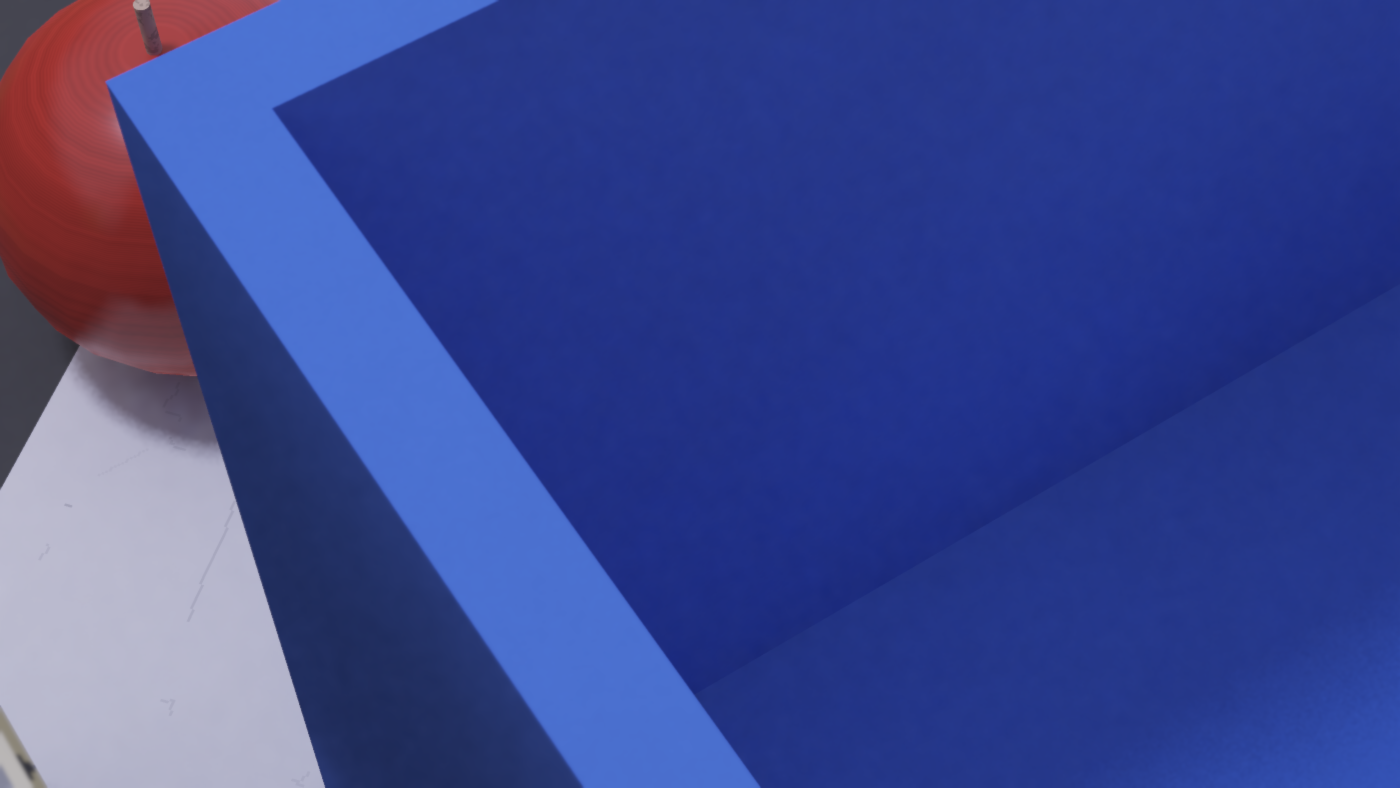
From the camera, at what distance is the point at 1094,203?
353 millimetres

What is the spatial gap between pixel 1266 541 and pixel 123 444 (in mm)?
185

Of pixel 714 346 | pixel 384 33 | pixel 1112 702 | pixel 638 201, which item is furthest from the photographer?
pixel 1112 702

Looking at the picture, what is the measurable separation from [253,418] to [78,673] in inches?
5.97

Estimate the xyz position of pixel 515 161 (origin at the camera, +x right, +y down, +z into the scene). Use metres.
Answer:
(-0.019, -0.024, 0.272)

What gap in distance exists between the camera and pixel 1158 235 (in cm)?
37.1

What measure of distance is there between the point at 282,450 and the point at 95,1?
169 mm

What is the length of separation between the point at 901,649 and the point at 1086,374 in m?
0.05

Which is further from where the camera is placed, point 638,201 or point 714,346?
point 714,346

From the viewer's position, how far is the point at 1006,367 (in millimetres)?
375

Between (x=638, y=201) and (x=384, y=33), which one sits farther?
(x=638, y=201)

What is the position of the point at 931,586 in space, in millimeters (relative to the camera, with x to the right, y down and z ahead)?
(36, 30, 406)

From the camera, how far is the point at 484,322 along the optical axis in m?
0.29

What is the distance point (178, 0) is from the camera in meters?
0.40

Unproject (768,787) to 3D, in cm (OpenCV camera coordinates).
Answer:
(1.0, 5.9, 38.7)

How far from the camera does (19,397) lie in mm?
434

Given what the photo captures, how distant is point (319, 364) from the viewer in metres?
0.23

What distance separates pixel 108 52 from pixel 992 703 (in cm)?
16.7

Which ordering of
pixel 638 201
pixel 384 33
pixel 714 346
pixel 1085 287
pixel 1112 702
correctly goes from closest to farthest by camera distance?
pixel 384 33
pixel 638 201
pixel 714 346
pixel 1085 287
pixel 1112 702

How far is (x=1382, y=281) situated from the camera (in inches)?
17.00

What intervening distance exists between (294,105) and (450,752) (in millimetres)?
65

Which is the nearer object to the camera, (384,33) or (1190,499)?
(384,33)

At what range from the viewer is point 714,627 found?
383mm
